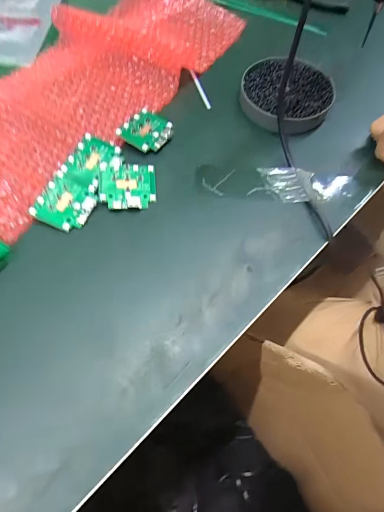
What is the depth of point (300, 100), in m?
0.405
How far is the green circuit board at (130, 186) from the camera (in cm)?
35.7
